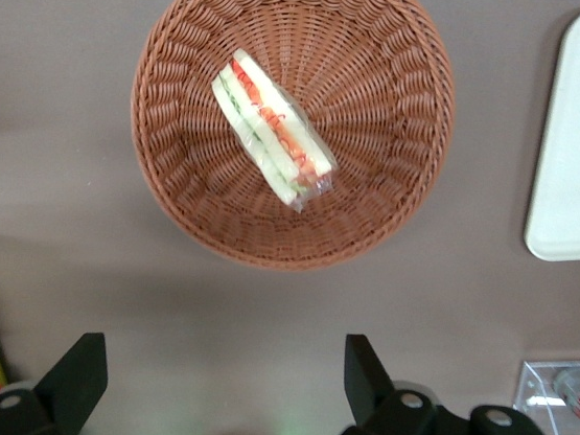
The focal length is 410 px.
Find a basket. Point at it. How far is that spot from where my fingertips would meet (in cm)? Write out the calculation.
Where the fingertips would meet: at (228, 339), depth ≈ 16.3 cm
Basket: at (335, 30), depth ≈ 37.6 cm
Forward = object depth - fingertip depth = 37.6 - 16.3 = 21.3 cm
Right of the fingertips ≈ 8.4 cm
Down from the fingertips ≈ -21.8 cm
Straight-line distance = sqrt(forward^2 + right^2 + down^2) = sqrt(21.3^2 + 8.4^2 + (-21.8)^2) = 31.6 cm
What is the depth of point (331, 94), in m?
0.395
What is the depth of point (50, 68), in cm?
40.8
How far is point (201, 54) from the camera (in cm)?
38.9
